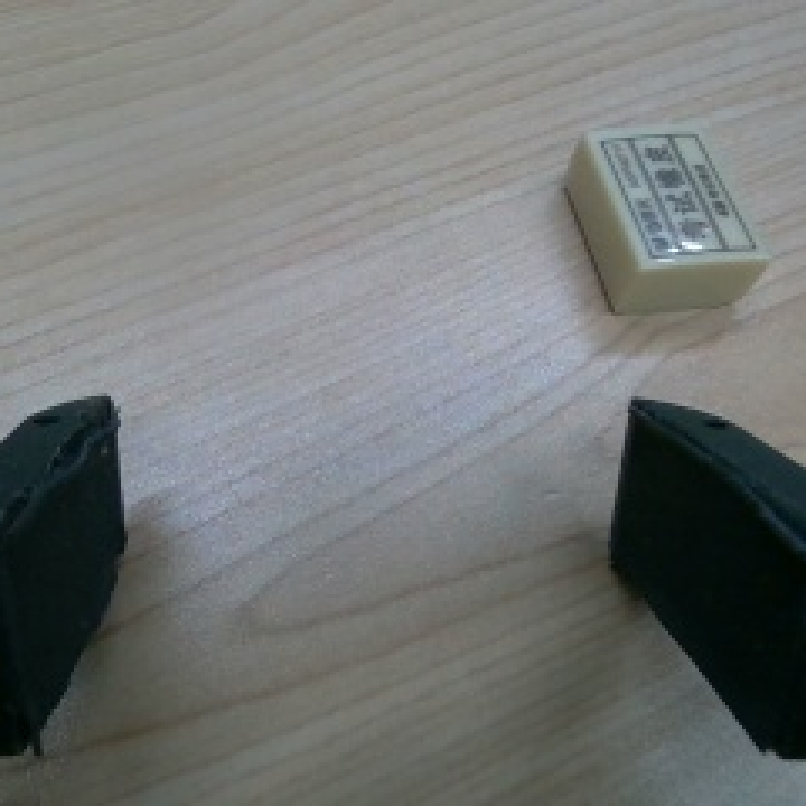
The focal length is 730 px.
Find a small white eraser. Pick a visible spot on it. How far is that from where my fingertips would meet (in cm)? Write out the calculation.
Where the fingertips would meet: pixel (361, 451), depth ≈ 11.4 cm
Small white eraser: pixel (673, 240), depth ≈ 11.7 cm
Ahead = object depth - fingertip depth = 11.7 - 11.4 = 0.3 cm
Right of the fingertips ≈ 5.1 cm
Down from the fingertips ≈ -3.4 cm
Total distance = √(ahead² + right² + down²) = √(0.3² + 5.1² + (-3.4)²) = 6.1 cm
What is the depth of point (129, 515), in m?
0.108
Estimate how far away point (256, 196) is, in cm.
13.9
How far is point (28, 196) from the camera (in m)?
0.139
